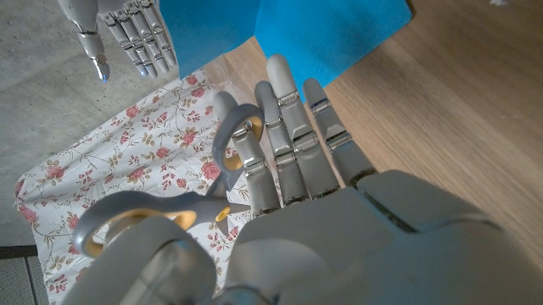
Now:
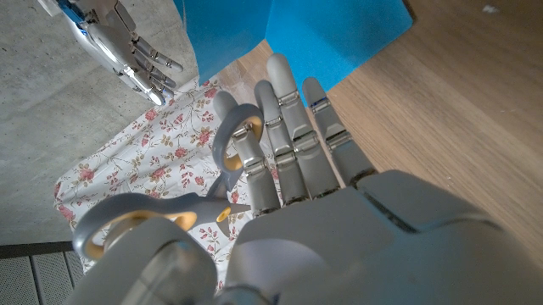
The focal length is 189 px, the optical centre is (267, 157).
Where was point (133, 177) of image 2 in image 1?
[109, 177]
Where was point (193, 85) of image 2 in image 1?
[179, 84]
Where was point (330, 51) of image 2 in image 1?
[321, 49]
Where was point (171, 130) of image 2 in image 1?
[154, 128]
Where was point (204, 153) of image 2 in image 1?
[187, 154]
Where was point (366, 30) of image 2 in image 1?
[361, 26]
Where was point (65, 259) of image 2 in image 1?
[27, 265]
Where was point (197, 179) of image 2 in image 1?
[179, 181]
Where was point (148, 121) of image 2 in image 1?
[128, 118]
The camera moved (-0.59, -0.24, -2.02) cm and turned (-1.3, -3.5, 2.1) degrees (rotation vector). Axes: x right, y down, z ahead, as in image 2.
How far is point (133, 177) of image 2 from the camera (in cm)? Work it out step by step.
Same point in image 1: (109, 177)
Lens distortion: small
With the camera's turn undone = (109, 177) rotated by (1.3, 3.5, -2.1) degrees = (129, 177)
Parallax in x = 129 - 133 = -4 px, too small to triangulate
Depth by eye ≈ 86.4 cm
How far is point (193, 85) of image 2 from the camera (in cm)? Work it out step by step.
Same point in image 1: (179, 84)
Lens distortion: small, but non-square pixels can throw off triangulation
Depth by eye ≈ 99.3 cm
